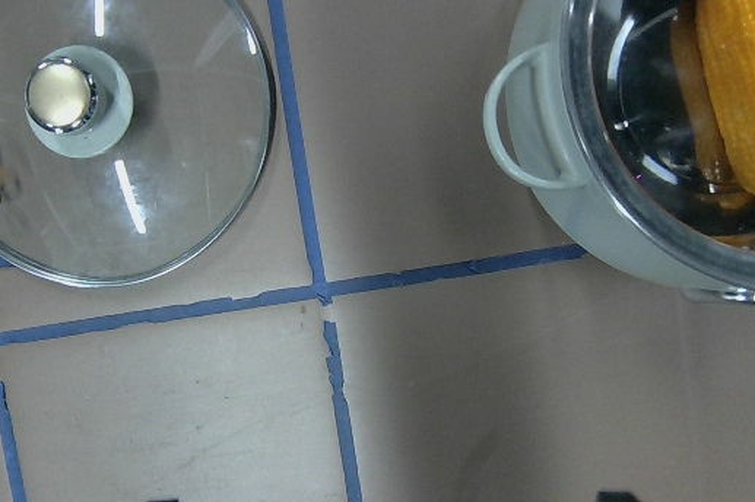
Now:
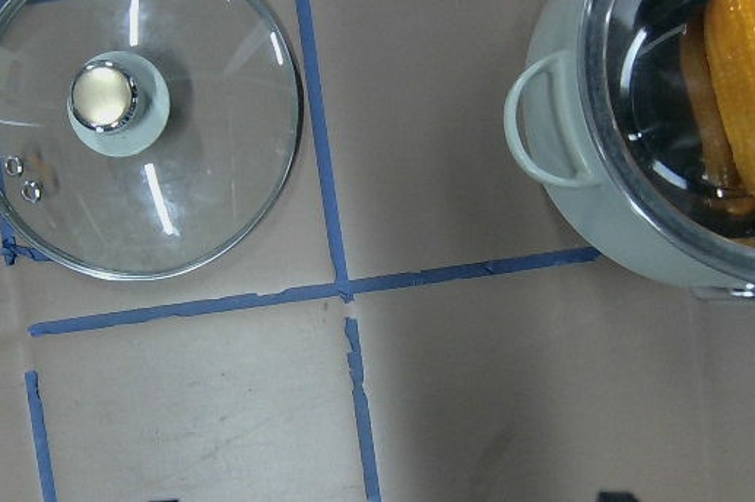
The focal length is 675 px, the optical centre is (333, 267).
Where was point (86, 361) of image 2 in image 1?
[56, 370]
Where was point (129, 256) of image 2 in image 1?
[96, 260]
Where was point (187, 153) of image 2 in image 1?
[154, 153]
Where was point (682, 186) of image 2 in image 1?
[672, 181]
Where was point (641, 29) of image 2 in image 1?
[630, 15]
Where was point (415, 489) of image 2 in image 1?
[399, 496]
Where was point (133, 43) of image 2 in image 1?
[95, 34]
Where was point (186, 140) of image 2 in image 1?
[152, 139]
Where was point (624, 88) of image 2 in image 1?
[611, 79]
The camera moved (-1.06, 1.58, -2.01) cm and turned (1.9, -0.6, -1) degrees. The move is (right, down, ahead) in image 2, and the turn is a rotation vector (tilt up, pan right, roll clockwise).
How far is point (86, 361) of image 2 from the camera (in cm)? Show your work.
Same point in image 1: (56, 370)
Lens distortion: small
With the camera's turn undone = (56, 370) rotated by (-1.9, 0.6, 1) degrees = (61, 388)
Disparity in y = 388 - 361 = 27 px
Pixels from centre = 388 - 267 = 121 px
Depth = (focal length * move down - pixels from centre * move ahead) / disparity = (675 * 1.58 - 121 * (-2.01)) / 27 = (1066.5 - (-243.21)) / 27 = 1309.71 / 27 = 48.5 cm
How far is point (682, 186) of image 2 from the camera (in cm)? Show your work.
Same point in image 1: (672, 181)
Lens distortion: small
With the camera's turn undone = (672, 181) rotated by (-1.9, 0.6, 1) degrees = (681, 209)
Disparity in y = 209 - 186 = 23 px
Pixels from centre = 209 - 267 = -58 px
Depth = (focal length * move down - pixels from centre * move ahead) / disparity = (675 * 1.58 - (-58) * (-2.01)) / 23 = (1066.5 - 116.58) / 23 = 949.92 / 23 = 41.3 cm
